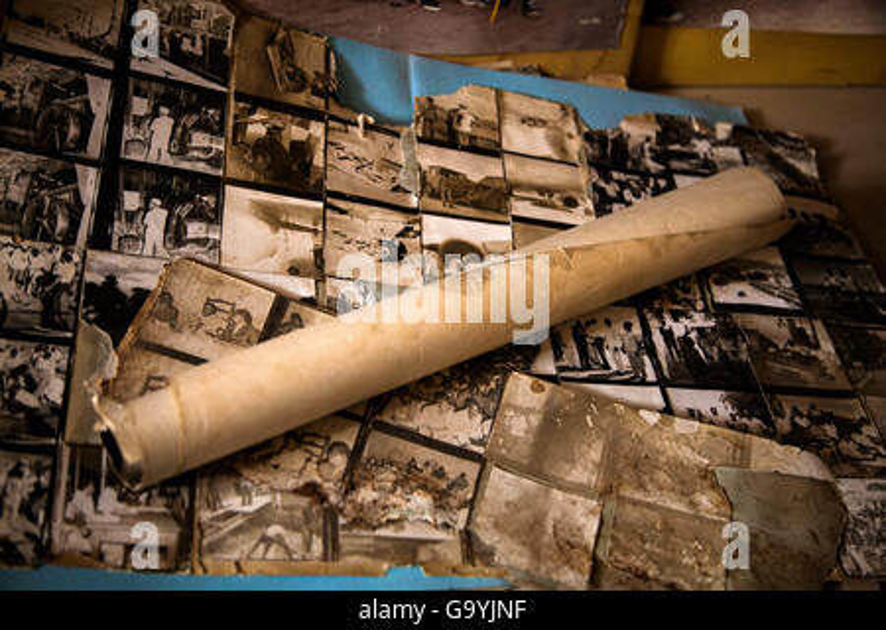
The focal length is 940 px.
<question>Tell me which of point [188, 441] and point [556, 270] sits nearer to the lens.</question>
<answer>point [188, 441]</answer>
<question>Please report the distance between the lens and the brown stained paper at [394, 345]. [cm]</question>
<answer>roughly 55.4 cm</answer>
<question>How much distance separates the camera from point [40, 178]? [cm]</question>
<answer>roughly 58.9 cm</answer>
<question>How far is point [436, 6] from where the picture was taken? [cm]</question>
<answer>roughly 80.4 cm</answer>
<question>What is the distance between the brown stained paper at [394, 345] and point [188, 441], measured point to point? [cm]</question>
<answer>roughly 13.1 cm</answer>
